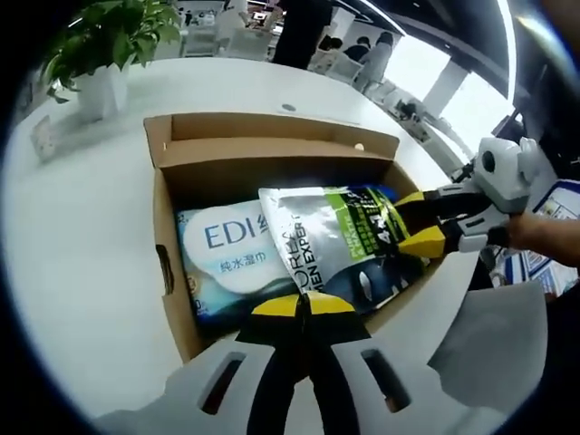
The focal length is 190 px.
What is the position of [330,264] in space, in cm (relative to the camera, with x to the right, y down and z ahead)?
(2.5, 4.2, 14.2)

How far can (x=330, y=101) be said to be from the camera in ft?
2.00

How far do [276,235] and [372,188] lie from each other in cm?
14.0

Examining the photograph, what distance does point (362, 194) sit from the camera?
7.81 inches

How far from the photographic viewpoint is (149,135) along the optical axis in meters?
0.10

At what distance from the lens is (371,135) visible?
0.29 metres

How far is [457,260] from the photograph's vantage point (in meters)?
0.33

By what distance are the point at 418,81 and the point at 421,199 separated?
5.32 metres

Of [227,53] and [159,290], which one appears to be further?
[227,53]

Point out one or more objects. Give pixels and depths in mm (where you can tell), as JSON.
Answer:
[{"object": "white table", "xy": [72, 236]}, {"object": "silver-and-green pouch", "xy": [339, 249], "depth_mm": 151}, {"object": "white wipes pack", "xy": [227, 255], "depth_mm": 125}, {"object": "potted plant", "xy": [105, 44]}, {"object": "open shoe box", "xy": [168, 272], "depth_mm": 86}]

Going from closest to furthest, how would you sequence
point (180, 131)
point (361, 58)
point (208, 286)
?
1. point (208, 286)
2. point (180, 131)
3. point (361, 58)

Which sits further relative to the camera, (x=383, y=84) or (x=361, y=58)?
(x=383, y=84)

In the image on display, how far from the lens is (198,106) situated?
1.080ft

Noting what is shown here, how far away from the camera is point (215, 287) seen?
0.11 meters

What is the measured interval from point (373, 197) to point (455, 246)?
0.11 metres

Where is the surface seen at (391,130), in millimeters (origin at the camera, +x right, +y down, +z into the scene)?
(381, -323, 675)

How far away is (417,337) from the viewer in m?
0.19

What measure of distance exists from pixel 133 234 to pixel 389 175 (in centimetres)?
34.5
